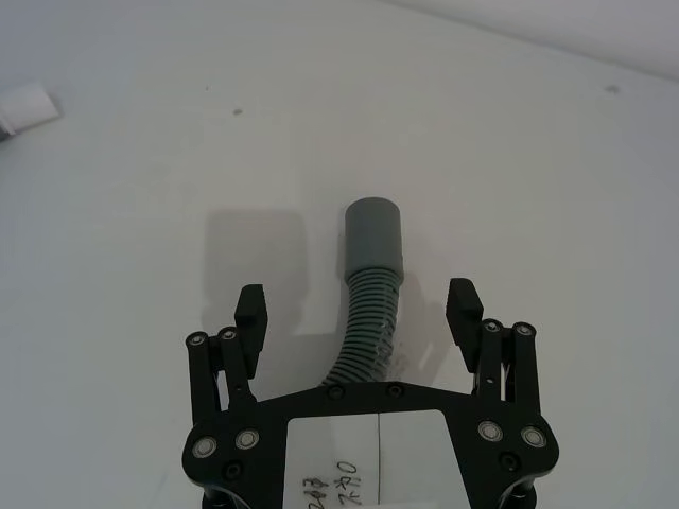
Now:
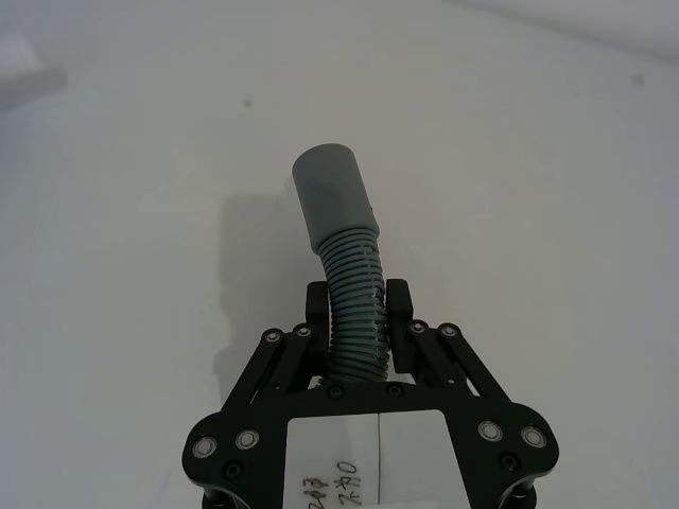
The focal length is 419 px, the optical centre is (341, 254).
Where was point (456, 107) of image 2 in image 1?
[439, 144]
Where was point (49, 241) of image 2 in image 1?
[55, 258]
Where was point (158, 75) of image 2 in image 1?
[163, 108]
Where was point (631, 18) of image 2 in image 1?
[594, 70]
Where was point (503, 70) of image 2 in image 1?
[481, 111]
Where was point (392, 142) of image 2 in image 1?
[379, 174]
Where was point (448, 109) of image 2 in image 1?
[431, 145]
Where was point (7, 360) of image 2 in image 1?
[11, 371]
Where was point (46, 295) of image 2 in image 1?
[51, 309]
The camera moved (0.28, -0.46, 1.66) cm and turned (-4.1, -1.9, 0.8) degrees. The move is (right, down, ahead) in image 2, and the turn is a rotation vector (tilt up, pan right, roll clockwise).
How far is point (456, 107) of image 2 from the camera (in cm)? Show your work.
Same point in image 1: (439, 144)
Lens distortion: small
With the camera's turn undone = (439, 144) rotated by (4.1, 1.9, -0.8) degrees = (454, 109)
Shift in x = 454 - 456 = -2 px, too small to triangulate
Estimated depth ≈ 26.7 cm
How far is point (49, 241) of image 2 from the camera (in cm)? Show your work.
Same point in image 1: (55, 258)
Lens distortion: small
With the camera's turn undone = (55, 258) rotated by (4.1, 1.9, -0.8) degrees = (74, 232)
Shift in x = 74 - 49 = 25 px
Pixels from centre = 74 - 341 = -267 px
Depth = (focal length × move right - pixels from centre × move ahead) / shift = (419 × 0.28 - (-267) × 1.66) / 25 = (117.32 - (-443.22)) / 25 = 560.54 / 25 = 22.4 cm
